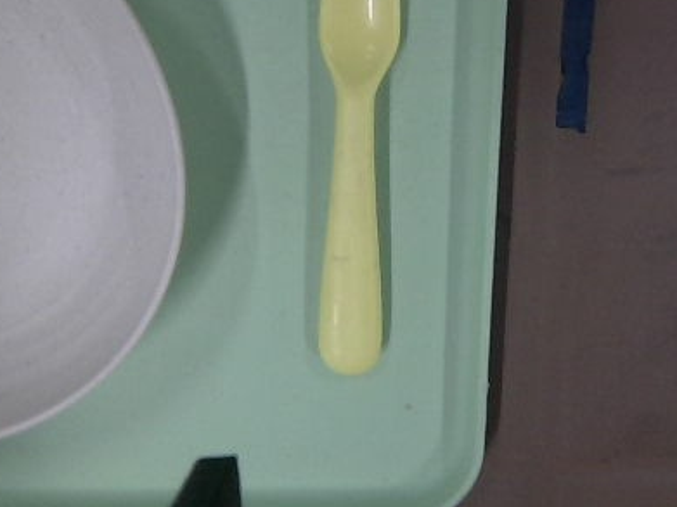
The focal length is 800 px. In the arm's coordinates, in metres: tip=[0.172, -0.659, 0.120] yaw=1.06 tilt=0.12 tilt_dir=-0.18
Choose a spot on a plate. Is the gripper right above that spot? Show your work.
Plate: pixel (38, 199)
Going straight down, the gripper lands at: (443, 272)
Error right in the image ≈ -0.134 m
Error up in the image ≈ 0.032 m
Image right, in the arm's axes = (cos(yaw), sin(yaw)) = (cos(1.06), sin(1.06)) = (0.489, 0.872)
Image up, in the arm's axes = (-sin(yaw), cos(yaw)) = (-0.872, 0.489)
Move = error right × image right + error up × image up = -0.134 × (0.489, 0.872) + 0.032 × (-0.872, 0.489) = (-0.093, -0.101) m
Target = tip + move = (0.172, -0.659) + (-0.093, -0.101) = (0.079, -0.760) m
Length of the move = √((-0.093)² + (-0.101)²) = 0.137 m
Lined up (within 0.02 m)? 0.137 ≥ 0.02, so no
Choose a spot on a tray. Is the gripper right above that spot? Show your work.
Tray: pixel (435, 461)
Going straight down, the gripper lands at: (443, 272)
Error right in the image ≈ -0.004 m
Error up in the image ≈ -0.076 m
Image right, in the arm's axes = (cos(yaw), sin(yaw)) = (cos(1.06), sin(1.06)) = (0.489, 0.872)
Image up, in the arm's axes = (-sin(yaw), cos(yaw)) = (-0.872, 0.489)
Move = error right × image right + error up × image up = -0.004 × (0.489, 0.872) + (-0.076) × (-0.872, 0.489) = (0.064, -0.041) m
Target = tip + move = (0.172, -0.659) + (0.064, -0.041) = (0.236, -0.700) m
Length of the move = √(0.064² + (-0.041)²) = 0.076 m
Lined up (within 0.02 m)? 0.076 ≥ 0.02, so no
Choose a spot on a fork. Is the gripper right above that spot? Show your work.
Fork: pixel (354, 182)
Going straight down, the gripper lands at: (443, 272)
Error right in the image ≈ -0.030 m
Error up in the image ≈ 0.035 m
Image right, in the arm's axes = (cos(yaw), sin(yaw)) = (cos(1.06), sin(1.06)) = (0.489, 0.872)
Image up, in the arm's axes = (-sin(yaw), cos(yaw)) = (-0.872, 0.489)
Move = error right × image right + error up × image up = -0.030 × (0.489, 0.872) + 0.035 × (-0.872, 0.489) = (-0.045, -0.009) m
Target = tip + move = (0.172, -0.659) + (-0.045, -0.009) = (0.127, -0.668) m
Length of the move = √((-0.045)² + (-0.009)²) = 0.046 m
Lined up (within 0.02 m)? 0.046 ≥ 0.02, so no
